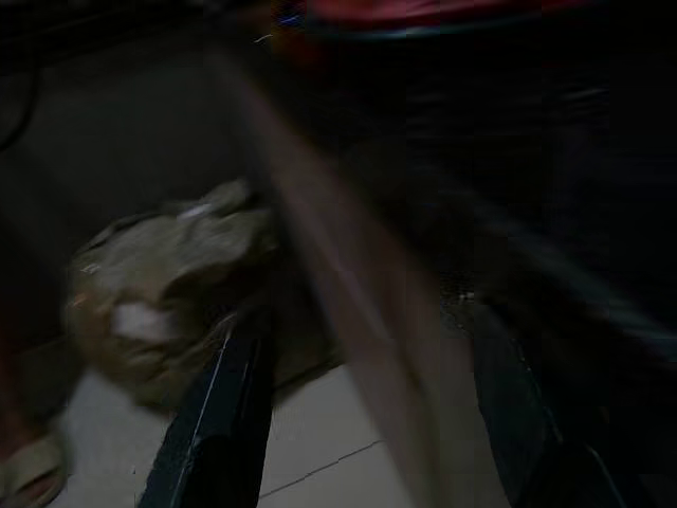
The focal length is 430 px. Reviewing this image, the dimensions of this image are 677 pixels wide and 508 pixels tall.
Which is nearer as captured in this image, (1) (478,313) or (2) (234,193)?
(1) (478,313)

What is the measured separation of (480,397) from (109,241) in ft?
3.164

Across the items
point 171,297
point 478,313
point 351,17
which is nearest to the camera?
point 478,313

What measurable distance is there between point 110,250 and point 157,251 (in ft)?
0.400

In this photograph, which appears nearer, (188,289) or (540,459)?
(540,459)

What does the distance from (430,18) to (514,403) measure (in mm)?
165

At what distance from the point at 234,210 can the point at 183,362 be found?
0.331 metres

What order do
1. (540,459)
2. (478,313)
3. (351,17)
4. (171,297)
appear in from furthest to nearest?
(171,297) > (351,17) > (478,313) > (540,459)

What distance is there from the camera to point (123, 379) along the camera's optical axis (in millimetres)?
929

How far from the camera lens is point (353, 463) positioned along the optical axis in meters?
0.875

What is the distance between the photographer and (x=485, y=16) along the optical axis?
17.4 cm

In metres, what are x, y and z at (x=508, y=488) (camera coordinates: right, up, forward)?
(0.033, -0.047, 0.082)

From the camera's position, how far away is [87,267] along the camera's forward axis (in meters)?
0.900

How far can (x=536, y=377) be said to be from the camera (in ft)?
0.244

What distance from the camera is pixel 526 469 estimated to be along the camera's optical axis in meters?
0.074

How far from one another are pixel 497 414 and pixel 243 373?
0.052 m

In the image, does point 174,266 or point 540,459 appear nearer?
point 540,459

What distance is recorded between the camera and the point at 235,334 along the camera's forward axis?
0.088 meters

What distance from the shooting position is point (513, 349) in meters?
0.081

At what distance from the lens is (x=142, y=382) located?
0.912 m

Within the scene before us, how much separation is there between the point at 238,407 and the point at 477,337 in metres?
0.057

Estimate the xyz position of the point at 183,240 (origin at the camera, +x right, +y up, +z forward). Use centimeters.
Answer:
(-30.3, 0.8, 84.8)

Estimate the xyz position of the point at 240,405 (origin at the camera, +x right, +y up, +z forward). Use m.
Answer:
(-0.016, -0.027, 0.072)
